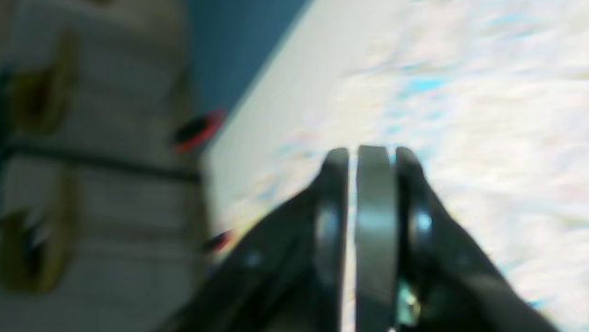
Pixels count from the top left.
From the viewpoint of this photo, the spot at (27, 108) is 2.68 m away.
Between the spot at (58, 185) and the spot at (501, 178), the one more in the foreground is the spot at (501, 178).
Straight-line distance, the spot at (387, 206) to the spot at (196, 19): 1.12 m.
